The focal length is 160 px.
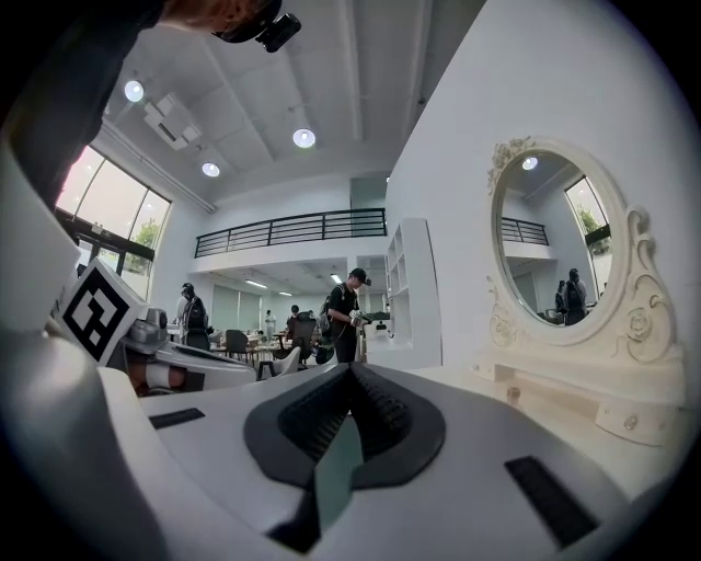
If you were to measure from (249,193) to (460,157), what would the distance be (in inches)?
223.19

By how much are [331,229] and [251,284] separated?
3.830m

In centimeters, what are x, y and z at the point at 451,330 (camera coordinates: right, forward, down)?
(68.3, 100.8, 32.8)

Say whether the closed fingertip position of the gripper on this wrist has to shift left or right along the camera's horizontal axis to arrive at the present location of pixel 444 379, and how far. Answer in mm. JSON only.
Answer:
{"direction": "right", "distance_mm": 370}

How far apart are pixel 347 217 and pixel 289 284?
2954mm

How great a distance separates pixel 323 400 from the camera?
0.073 meters

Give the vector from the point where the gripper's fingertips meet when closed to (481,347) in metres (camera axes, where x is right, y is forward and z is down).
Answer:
(0.648, 0.557, 0.271)

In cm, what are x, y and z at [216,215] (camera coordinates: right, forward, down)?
(-445.0, 433.5, -220.9)

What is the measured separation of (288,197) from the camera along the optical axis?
4137mm

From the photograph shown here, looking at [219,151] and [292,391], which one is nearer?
[292,391]

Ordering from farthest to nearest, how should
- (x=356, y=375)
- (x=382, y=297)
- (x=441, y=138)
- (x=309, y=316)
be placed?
(x=382, y=297) → (x=309, y=316) → (x=441, y=138) → (x=356, y=375)

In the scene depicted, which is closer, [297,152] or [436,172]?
[436,172]

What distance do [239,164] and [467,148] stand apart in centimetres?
571.0

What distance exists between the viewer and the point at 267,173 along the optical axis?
13.413 feet

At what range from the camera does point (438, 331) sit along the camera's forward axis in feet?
3.884

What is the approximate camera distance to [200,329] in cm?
124.1

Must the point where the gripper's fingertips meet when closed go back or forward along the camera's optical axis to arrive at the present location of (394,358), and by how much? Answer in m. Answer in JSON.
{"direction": "forward", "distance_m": 1.077}

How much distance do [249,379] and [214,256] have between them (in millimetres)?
5656

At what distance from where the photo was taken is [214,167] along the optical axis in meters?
3.205

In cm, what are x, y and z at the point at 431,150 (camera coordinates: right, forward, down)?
(63.6, 104.6, -105.7)

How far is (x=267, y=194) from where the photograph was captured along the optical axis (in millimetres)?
4233

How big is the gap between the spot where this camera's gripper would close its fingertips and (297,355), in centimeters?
128.0

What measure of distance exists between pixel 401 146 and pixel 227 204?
559.9 cm

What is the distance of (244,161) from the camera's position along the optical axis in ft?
12.011

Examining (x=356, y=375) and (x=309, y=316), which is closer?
(x=356, y=375)

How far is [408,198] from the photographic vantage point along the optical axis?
1.890 metres

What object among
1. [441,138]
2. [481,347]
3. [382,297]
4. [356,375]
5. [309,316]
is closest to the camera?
[356,375]
